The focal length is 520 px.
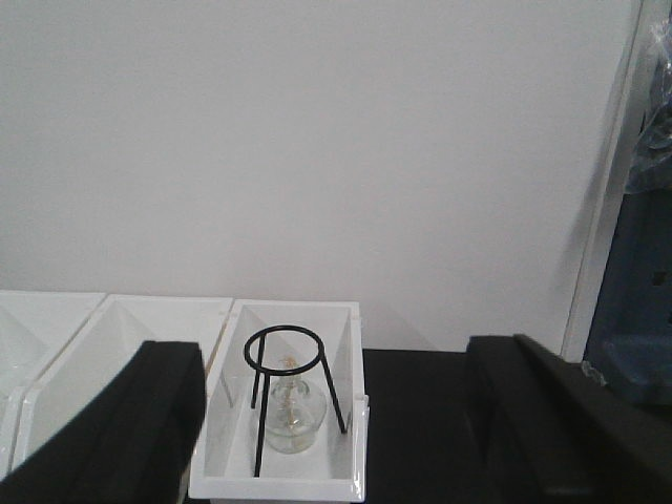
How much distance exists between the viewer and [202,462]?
45.9 centimetres

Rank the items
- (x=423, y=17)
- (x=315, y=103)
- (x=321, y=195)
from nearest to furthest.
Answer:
(x=423, y=17)
(x=315, y=103)
(x=321, y=195)

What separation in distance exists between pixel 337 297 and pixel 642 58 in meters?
0.46

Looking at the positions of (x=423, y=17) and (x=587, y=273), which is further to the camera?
(x=587, y=273)

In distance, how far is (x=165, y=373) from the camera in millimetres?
95

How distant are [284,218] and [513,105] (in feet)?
1.03

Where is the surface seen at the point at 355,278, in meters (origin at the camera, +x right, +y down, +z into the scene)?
(0.027, 0.058, 0.711)

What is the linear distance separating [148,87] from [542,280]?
557 millimetres

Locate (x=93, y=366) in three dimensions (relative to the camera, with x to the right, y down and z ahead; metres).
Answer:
(-0.270, 0.146, 0.587)

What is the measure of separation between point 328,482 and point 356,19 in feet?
1.57

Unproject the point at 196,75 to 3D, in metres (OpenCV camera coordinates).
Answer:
(-0.164, -0.191, 0.616)

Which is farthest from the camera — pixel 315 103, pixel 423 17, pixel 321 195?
pixel 321 195

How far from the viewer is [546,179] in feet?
2.12

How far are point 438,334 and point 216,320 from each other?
314 millimetres

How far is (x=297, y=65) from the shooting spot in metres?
0.61

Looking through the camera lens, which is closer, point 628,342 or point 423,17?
point 423,17

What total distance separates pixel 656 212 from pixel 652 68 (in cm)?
16.4

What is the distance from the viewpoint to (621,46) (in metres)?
0.58

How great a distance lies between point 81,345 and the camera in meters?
0.57

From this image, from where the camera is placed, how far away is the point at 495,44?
589mm

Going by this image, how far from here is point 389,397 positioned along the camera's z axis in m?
0.66

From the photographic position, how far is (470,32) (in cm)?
58.5
